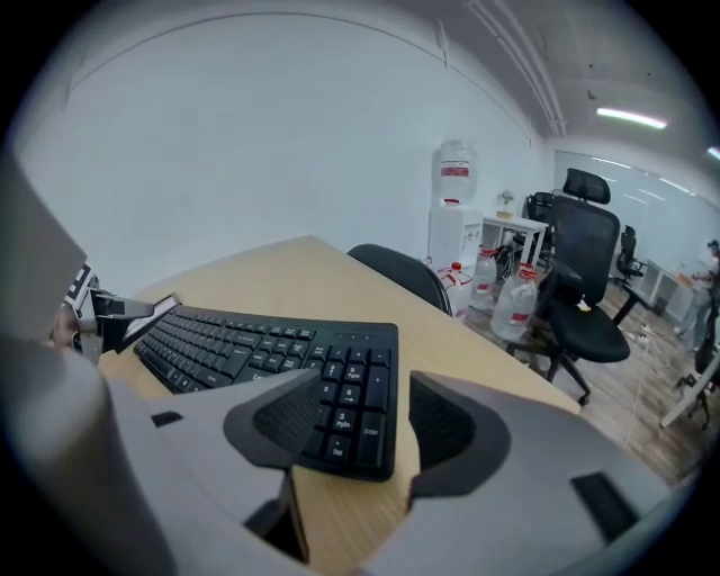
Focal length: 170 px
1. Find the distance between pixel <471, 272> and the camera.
114.6 cm
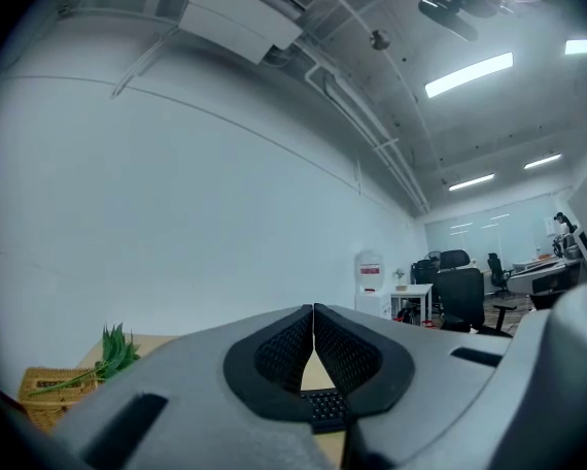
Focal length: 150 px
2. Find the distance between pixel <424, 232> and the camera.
320.9 cm
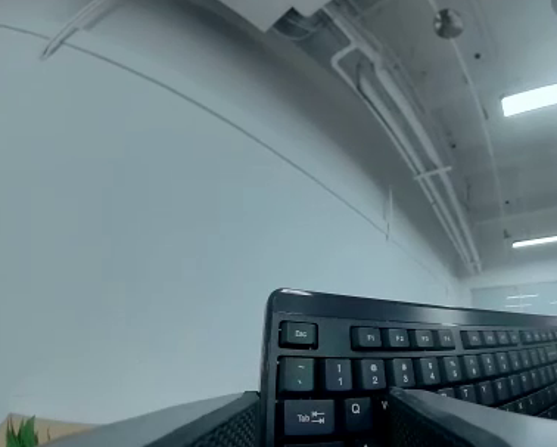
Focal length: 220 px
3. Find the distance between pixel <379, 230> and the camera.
158.5 cm
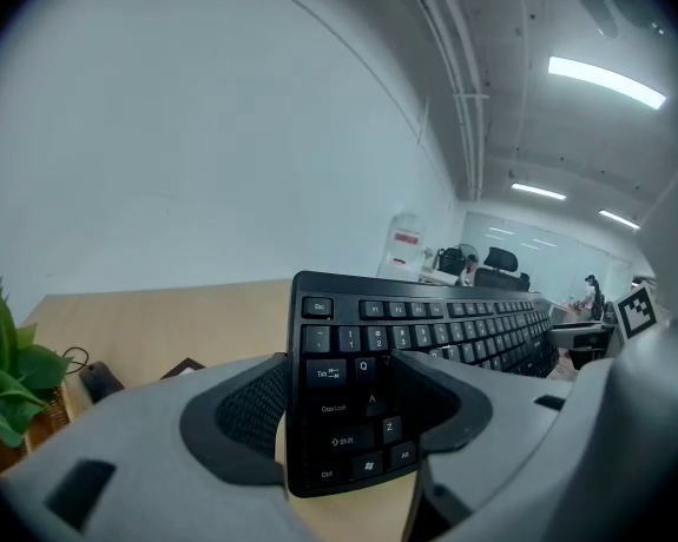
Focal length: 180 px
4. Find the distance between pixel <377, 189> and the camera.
111.8 cm
